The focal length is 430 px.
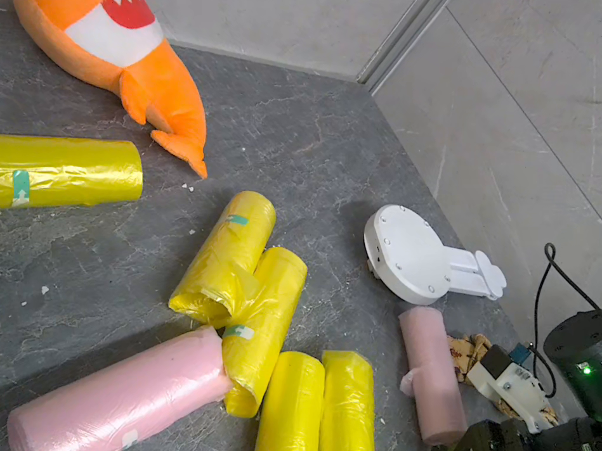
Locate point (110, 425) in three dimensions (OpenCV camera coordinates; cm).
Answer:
(-11.5, 11.5, 25.5)

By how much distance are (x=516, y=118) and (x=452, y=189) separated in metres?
0.155

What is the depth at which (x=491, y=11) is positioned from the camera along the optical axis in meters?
0.730

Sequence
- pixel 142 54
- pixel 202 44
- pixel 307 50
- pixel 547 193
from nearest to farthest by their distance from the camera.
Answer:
1. pixel 142 54
2. pixel 202 44
3. pixel 547 193
4. pixel 307 50

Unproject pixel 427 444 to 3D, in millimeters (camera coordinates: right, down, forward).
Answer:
(136, 220, 431)

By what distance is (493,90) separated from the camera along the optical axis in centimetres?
73.8

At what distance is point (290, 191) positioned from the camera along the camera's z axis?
21.39 inches

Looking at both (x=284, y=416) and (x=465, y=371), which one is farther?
(x=465, y=371)

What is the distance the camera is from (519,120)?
71.2 centimetres

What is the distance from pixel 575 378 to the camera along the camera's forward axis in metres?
0.290

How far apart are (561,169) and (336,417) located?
0.557 meters

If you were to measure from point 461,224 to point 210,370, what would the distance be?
62.3 centimetres

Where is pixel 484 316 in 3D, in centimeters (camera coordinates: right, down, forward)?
(28.4, 13.3, 63.5)

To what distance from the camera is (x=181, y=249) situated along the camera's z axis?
405 millimetres

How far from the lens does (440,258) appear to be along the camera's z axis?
0.553 m

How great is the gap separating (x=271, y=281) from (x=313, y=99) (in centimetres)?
40.0

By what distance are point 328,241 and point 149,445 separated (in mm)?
303

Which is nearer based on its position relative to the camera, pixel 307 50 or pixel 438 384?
pixel 438 384

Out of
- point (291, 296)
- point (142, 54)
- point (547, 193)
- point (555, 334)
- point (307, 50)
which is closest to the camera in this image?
point (555, 334)

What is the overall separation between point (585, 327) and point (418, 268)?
0.231m

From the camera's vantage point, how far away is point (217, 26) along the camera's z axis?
63.0 centimetres

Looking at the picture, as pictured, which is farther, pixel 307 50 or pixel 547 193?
pixel 307 50

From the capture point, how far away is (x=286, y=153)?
22.92 inches
